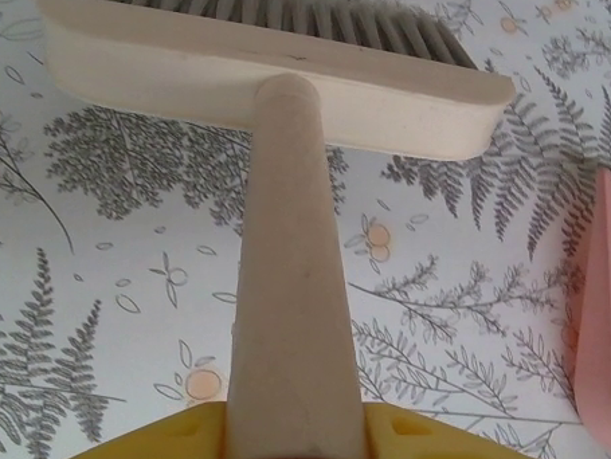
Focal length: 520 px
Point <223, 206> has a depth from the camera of 211 mm.
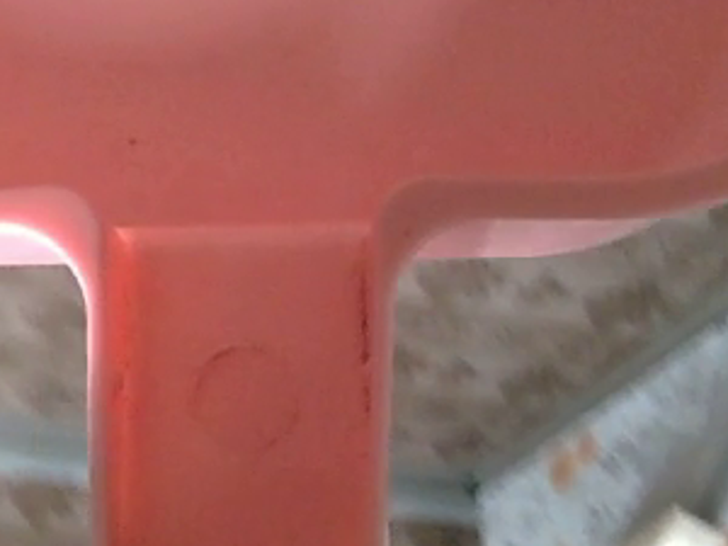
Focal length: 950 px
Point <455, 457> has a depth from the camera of 991 mm.
